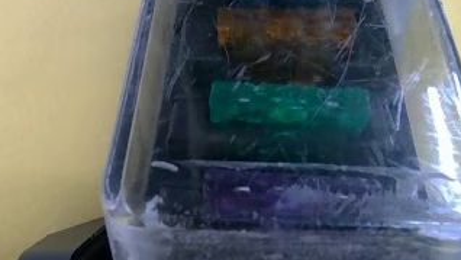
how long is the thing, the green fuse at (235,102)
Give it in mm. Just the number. 18
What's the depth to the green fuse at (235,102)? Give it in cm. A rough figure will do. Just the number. 7
